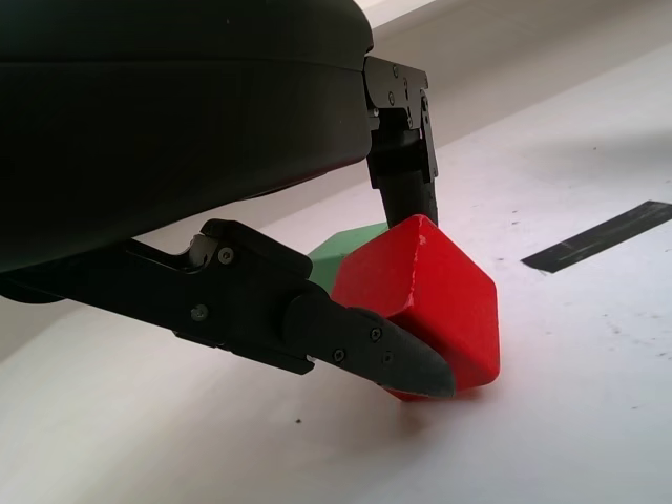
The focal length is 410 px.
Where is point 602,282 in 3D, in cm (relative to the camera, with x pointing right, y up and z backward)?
(12.0, -1.6, -18.4)

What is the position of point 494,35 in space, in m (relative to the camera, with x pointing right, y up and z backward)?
(0.229, 0.308, -0.589)

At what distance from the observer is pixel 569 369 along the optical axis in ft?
0.485

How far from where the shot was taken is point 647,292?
0.547ft

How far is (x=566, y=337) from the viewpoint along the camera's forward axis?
0.162 m

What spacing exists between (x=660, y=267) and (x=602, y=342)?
0.055m

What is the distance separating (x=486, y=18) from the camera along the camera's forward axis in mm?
580

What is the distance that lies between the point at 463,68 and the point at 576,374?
21.99 inches

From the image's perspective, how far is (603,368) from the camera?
5.60 inches

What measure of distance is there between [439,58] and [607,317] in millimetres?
525

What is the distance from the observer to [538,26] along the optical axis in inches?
23.46

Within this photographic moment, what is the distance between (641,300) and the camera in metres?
0.164

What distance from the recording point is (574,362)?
149mm

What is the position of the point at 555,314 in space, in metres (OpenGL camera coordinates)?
(0.096, -0.029, -0.177)

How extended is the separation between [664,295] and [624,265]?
0.030m

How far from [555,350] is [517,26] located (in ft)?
1.933

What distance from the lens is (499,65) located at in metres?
0.602
